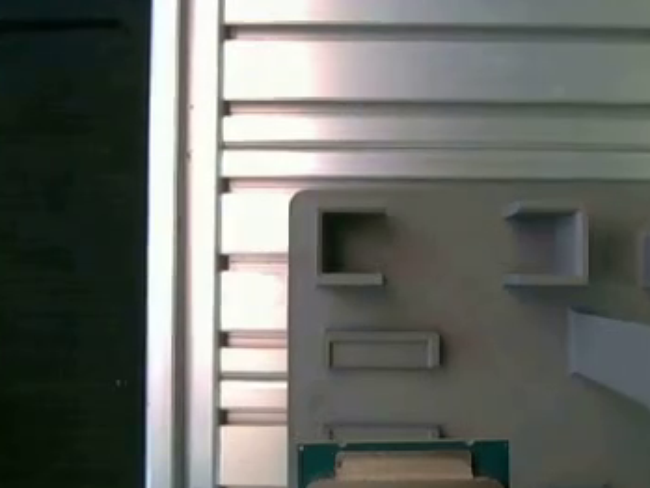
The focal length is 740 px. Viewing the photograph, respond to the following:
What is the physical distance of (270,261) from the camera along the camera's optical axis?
0.386 m

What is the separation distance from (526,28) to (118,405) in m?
1.019

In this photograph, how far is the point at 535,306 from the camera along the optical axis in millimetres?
368

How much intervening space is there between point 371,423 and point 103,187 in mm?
966

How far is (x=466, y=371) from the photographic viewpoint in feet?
1.210

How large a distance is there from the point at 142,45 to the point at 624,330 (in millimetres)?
1096

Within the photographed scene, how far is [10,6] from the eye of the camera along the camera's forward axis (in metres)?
1.257

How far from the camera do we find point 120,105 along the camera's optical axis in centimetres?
123.5

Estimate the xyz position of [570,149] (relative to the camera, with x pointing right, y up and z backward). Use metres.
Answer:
(0.127, 0.049, -0.376)

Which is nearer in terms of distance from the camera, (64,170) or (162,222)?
(162,222)

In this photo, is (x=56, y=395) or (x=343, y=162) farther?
(x=56, y=395)

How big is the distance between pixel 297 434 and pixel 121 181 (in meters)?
0.938

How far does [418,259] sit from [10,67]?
1.091m

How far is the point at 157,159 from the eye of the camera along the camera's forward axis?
0.387 metres

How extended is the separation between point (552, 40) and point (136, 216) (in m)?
0.952

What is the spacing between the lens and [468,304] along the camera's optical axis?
1.214 feet

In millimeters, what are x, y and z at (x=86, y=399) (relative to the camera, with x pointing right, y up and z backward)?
(-390, -255, -1222)

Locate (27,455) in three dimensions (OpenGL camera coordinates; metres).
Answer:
(-0.489, -0.348, -1.226)

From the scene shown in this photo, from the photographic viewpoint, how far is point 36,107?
1.247 metres

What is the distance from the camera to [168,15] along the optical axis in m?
0.388

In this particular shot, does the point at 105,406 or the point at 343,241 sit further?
the point at 105,406
